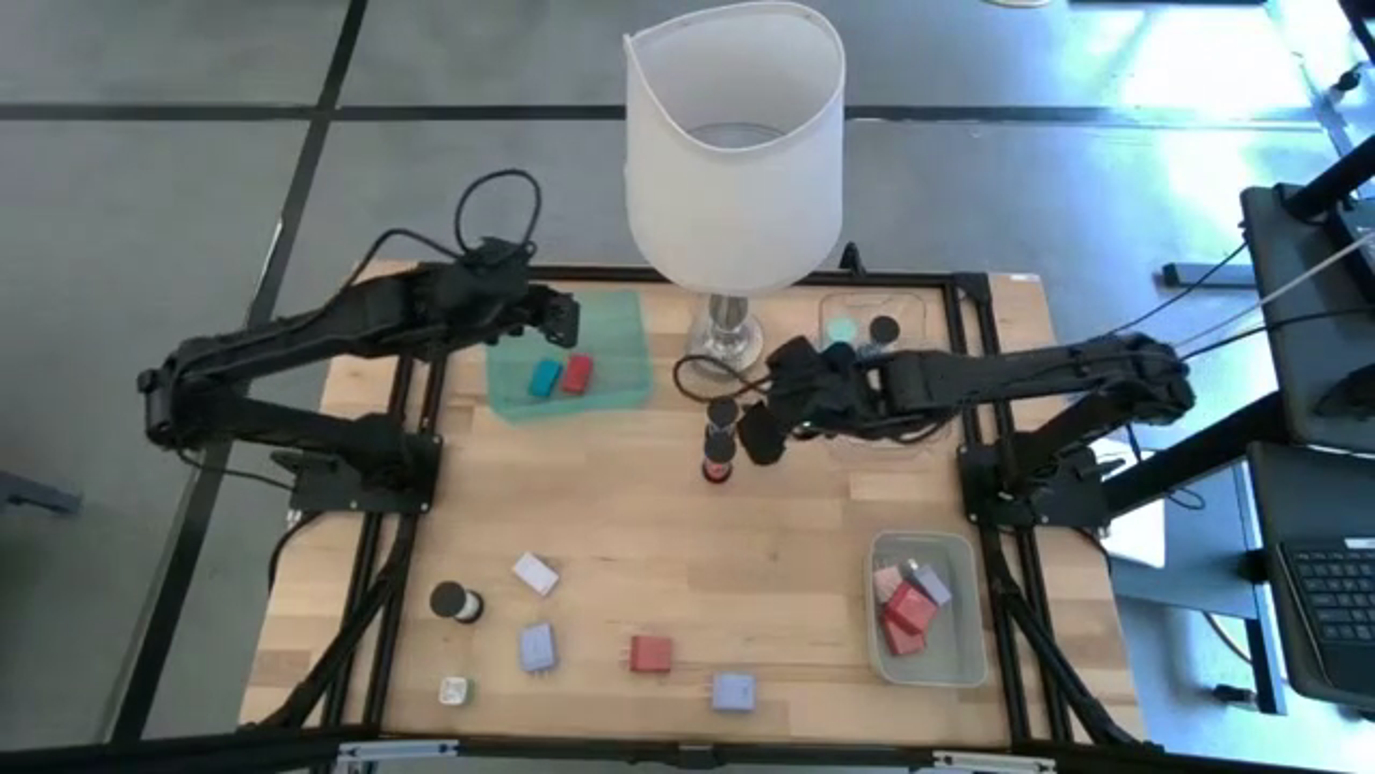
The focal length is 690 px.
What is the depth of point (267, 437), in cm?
79.2
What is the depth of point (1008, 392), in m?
0.66
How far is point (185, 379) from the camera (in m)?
0.65
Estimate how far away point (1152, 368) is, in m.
0.68
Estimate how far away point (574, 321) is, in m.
0.78
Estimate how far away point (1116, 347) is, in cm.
64.4
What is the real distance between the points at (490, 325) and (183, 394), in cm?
29.8
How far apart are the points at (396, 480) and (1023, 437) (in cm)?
85.4
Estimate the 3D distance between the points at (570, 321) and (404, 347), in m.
0.18
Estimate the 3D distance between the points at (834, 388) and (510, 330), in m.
0.37
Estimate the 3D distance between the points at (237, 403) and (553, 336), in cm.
35.4
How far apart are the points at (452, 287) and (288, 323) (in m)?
0.17
